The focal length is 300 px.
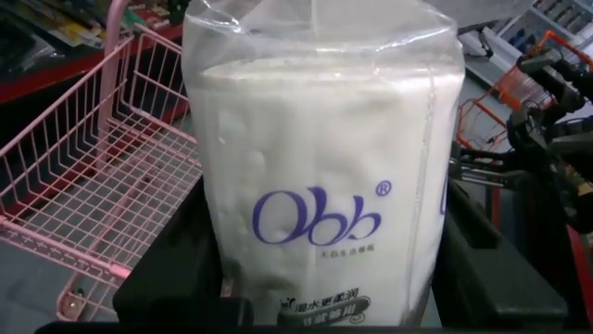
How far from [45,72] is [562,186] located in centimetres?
164.0

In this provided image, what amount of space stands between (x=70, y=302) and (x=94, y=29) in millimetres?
831

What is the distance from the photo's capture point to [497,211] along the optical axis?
1.973m

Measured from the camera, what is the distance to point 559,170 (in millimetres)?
1052

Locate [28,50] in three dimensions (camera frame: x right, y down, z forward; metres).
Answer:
(-0.684, -0.315, 0.783)

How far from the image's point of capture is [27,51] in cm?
78.1

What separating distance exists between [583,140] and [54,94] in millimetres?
1500

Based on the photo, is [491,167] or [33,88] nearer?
[33,88]

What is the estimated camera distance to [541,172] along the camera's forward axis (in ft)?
3.707

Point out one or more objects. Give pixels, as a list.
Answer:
- pink cart [93, 176]
- white tissue pack [324, 176]

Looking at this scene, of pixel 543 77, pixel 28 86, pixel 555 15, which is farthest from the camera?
pixel 555 15

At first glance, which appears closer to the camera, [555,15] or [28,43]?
[28,43]

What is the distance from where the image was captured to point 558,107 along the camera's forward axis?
1.356m

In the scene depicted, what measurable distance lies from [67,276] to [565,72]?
6.873 ft

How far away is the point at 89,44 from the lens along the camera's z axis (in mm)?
895

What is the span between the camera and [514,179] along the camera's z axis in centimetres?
127.9

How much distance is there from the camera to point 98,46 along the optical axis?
0.910m

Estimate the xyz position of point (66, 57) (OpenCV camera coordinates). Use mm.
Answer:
(-632, -319, 842)
